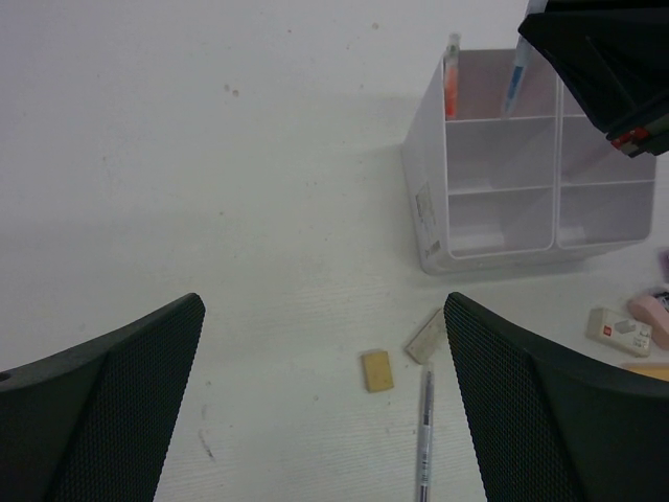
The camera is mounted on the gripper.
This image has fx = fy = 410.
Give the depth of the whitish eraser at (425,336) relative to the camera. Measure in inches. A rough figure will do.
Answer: Around 14 inches.
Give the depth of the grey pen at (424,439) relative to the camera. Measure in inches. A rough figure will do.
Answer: Around 14 inches.
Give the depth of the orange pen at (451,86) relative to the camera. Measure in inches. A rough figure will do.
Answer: Around 12 inches.
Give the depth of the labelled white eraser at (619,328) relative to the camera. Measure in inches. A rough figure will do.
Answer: Around 15 inches.
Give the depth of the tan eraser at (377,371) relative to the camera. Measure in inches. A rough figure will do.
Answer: Around 14 inches.
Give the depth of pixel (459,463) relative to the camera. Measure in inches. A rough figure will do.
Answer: Around 14 inches.
